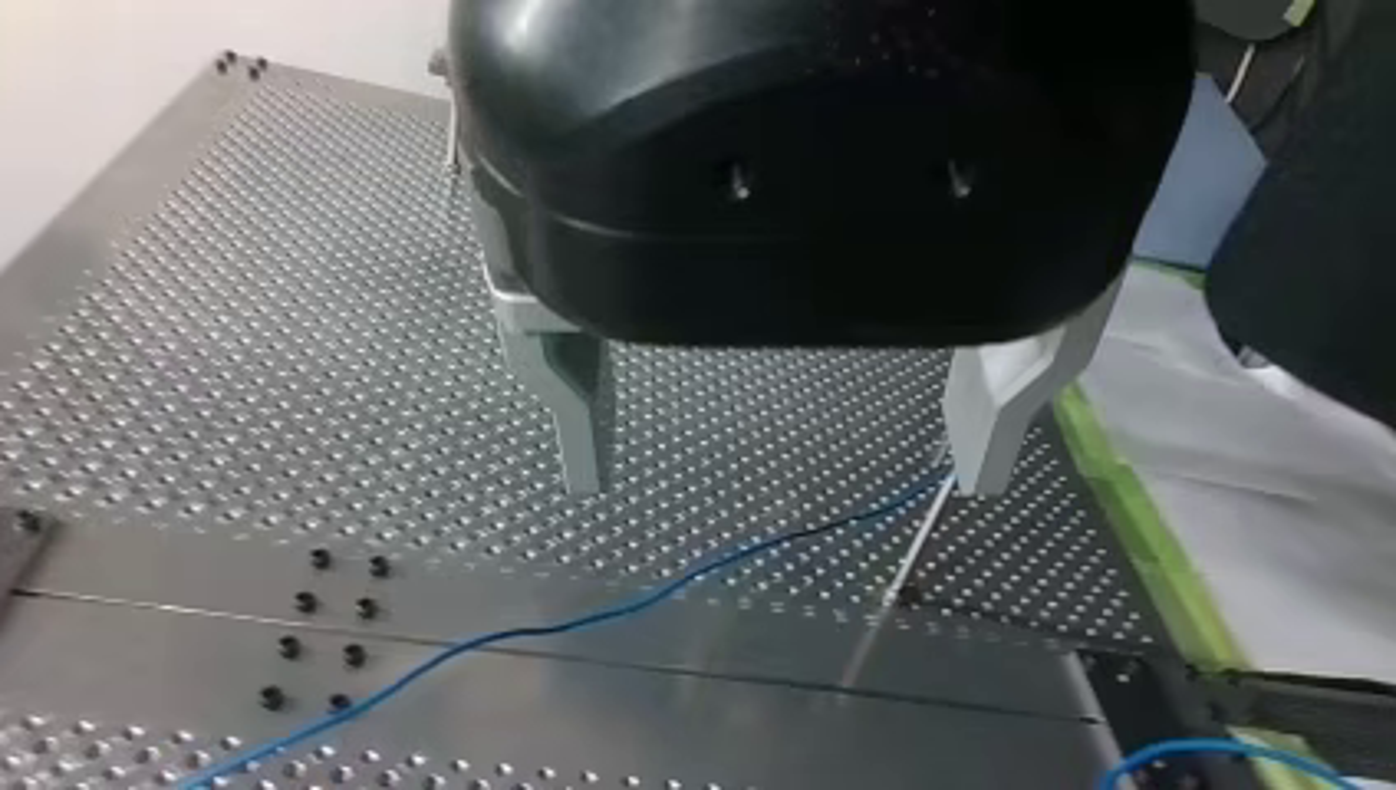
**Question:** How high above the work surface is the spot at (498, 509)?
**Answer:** roughly 0.0 inches

